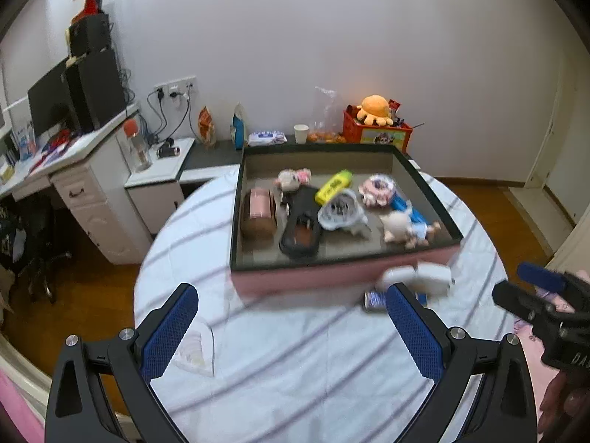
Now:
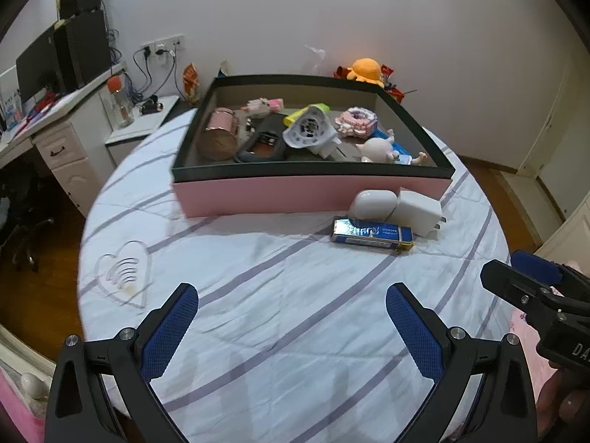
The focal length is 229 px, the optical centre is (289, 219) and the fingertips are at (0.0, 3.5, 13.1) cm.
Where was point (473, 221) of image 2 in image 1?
[479, 273]
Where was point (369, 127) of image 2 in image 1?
[389, 197]
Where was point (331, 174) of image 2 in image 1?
[362, 258]
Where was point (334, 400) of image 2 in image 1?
[368, 429]
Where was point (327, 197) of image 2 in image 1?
[359, 275]
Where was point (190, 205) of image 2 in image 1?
[244, 289]
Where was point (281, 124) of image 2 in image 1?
[314, 202]
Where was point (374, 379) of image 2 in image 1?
[395, 412]
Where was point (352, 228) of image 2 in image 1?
[379, 299]
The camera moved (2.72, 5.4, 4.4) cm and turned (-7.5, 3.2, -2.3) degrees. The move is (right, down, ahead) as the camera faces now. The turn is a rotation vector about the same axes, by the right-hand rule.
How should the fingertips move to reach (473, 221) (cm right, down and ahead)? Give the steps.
Same point in image 1: (479, 273)
Lens distortion: too large to triangulate
Estimated depth ~ 22.7 cm
Right of the camera ~ 24.1 cm
Down from the camera ~ 0.4 cm
From the fingertips = (right, down, depth) - fingertips = (24.1, 0.4, 22.7) - (0.0, 3.5, 13.1) = (24.1, -3.1, 9.6) cm
Between the fingers? no
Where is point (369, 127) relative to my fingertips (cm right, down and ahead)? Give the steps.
Same point in image 1: (389, 197)
Lens distortion: too large to triangulate
Estimated depth ~ 27.6 cm
Right of the camera ~ 10.7 cm
Down from the camera ~ -12.3 cm
From the fingertips = (right, down, depth) - fingertips = (10.7, -12.3, 27.6) - (0.0, 3.5, 13.1) = (10.7, -15.8, 14.5) cm
Between the fingers? no
